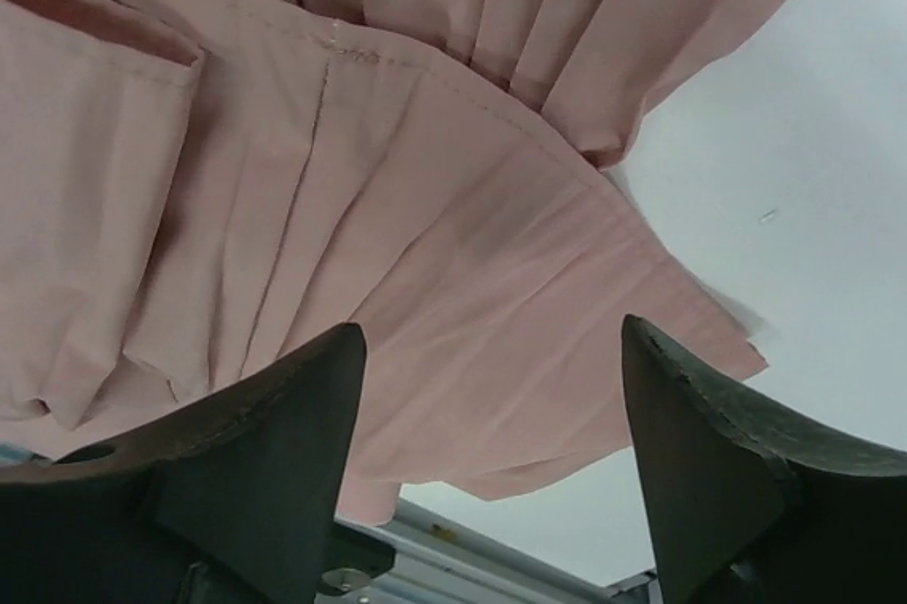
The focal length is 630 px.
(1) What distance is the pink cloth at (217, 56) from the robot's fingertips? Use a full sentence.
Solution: The Euclidean distance from the gripper fingertips to the pink cloth at (217, 56) is 0.101 meters.
